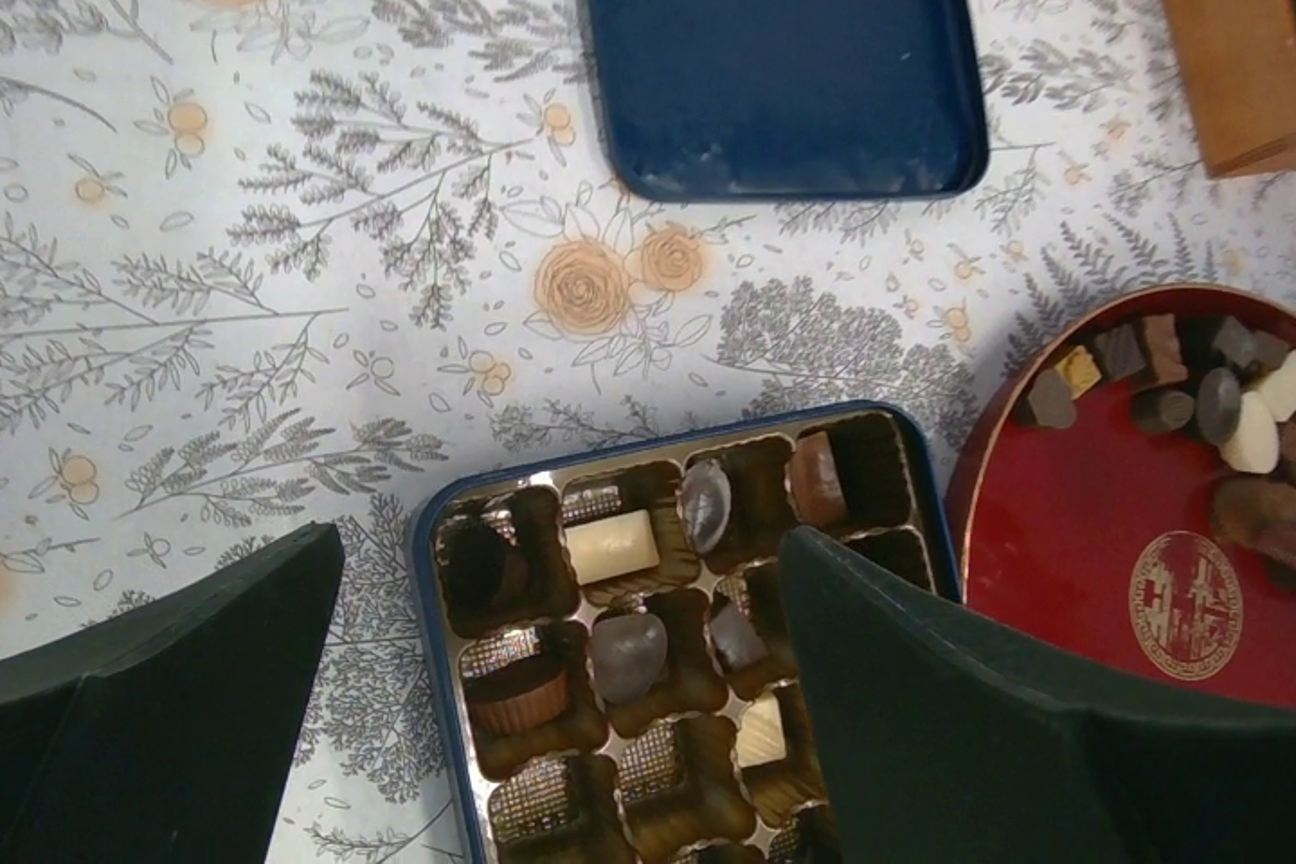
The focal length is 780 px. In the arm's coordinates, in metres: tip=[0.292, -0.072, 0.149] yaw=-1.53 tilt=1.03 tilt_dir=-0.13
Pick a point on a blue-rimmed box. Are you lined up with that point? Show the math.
Blue-rimmed box: at (616, 783)
Going straight down, the gripper lands at: (472, 542)
Error right in the image ≈ 0.046 m
Error up in the image ≈ -0.077 m
Image right, in the arm's axes = (cos(yaw), sin(yaw)) = (cos(-1.53), sin(-1.53)) = (0.041, -0.999)
Image up, in the arm's axes = (-sin(yaw), cos(yaw)) = (0.999, 0.041)
Move = error right × image right + error up × image up = 0.046 × (0.041, -0.999) + (-0.077) × (0.999, 0.041) = (-0.075, -0.049) m
Goal = tip + move = (0.292, -0.072) + (-0.075, -0.049) = (0.217, -0.121) m
Distance to move = √((-0.075)² + (-0.049)²) = 0.090 m
Lined up (within 0.02 m)? 0.090 ≥ 0.02, so no
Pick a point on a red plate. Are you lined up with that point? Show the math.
Red plate: at (1098, 567)
Going straight down, the gripper lands at: (472, 542)
Error right in the image ≈ 0.293 m
Error up in the image ≈ -0.012 m
Image right, in the arm's axes = (cos(yaw), sin(yaw)) = (cos(-1.53), sin(-1.53)) = (0.041, -0.999)
Image up, in the arm's axes = (-sin(yaw), cos(yaw)) = (0.999, 0.041)
Move = error right × image right + error up × image up = 0.293 × (0.041, -0.999) + (-0.012) × (0.999, 0.041) = (0.000, -0.293) m
Goal = tip + move = (0.292, -0.072) + (0.000, -0.293) = (0.292, -0.365) m
Distance to move = √(0.000² + (-0.293)²) = 0.293 m
Lined up (within 0.02 m)? 0.293 ≥ 0.02, so no
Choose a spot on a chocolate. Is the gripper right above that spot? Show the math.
Chocolate: at (1158, 405)
Going straight down, the gripper lands at: (472, 542)
Error right in the image ≈ 0.321 m
Error up in the image ≈ 0.064 m
Image right, in the arm's axes = (cos(yaw), sin(yaw)) = (cos(-1.53), sin(-1.53)) = (0.041, -0.999)
Image up, in the arm's axes = (-sin(yaw), cos(yaw)) = (0.999, 0.041)
Move = error right × image right + error up × image up = 0.321 × (0.041, -0.999) + 0.064 × (0.999, 0.041) = (0.077, -0.318) m
Goal = tip + move = (0.292, -0.072) + (0.077, -0.318) = (0.369, -0.390) m
Distance to move = √(0.077² + (-0.318)²) = 0.327 m
Lined up (within 0.02 m)? 0.327 ≥ 0.02, so no
